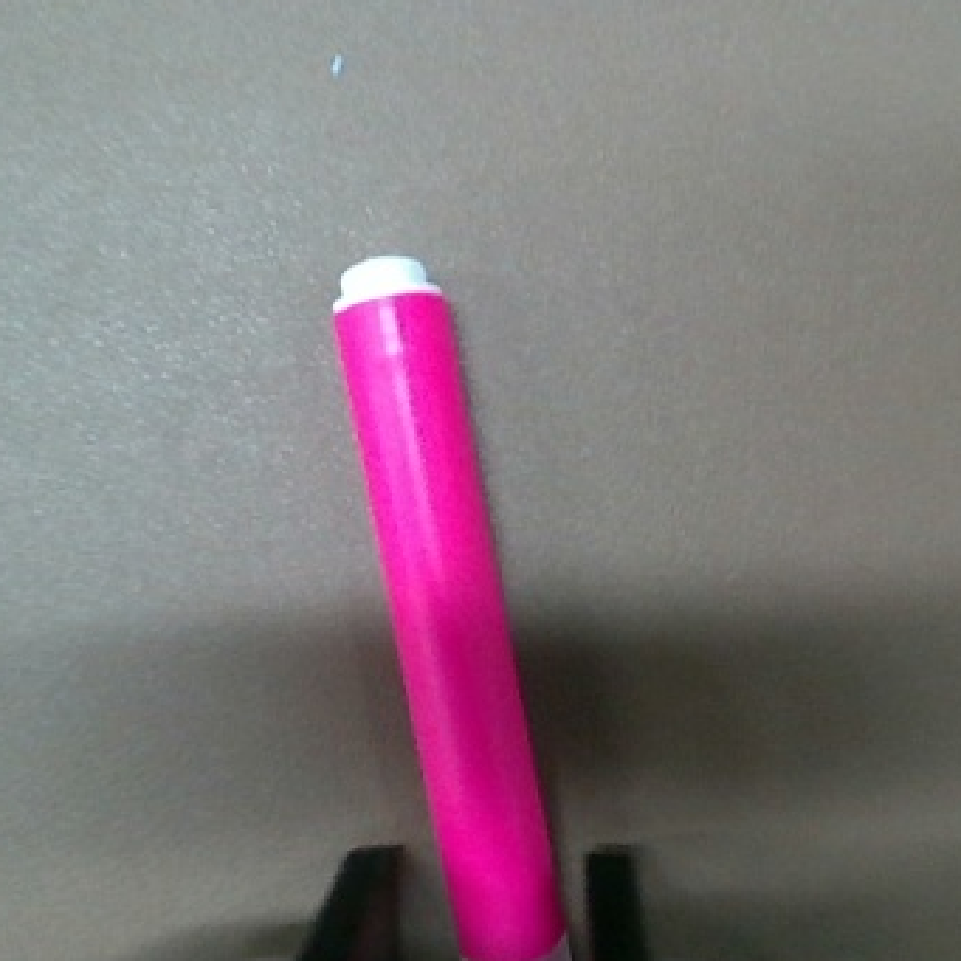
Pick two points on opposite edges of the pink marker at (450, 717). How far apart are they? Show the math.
True size ≈ 1.4 cm
Edges: (411, 725), (519, 704)
Size in the image = √((519 − 411)² + (725 − 704)²) = 110 px
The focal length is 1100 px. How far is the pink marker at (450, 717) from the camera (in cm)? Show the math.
Depth = focal length × true size ÷ size in the image = 1100 × 1.4 ÷ 110 = 14.0 cm
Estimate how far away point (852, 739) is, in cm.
15.9
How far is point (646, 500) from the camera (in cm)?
15.3
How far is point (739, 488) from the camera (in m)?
0.155
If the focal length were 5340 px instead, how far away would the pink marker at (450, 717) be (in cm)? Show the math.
Depth = focal length × true size ÷ size in the image = 5340 × 1.4 ÷ 110 = 68.0 cm
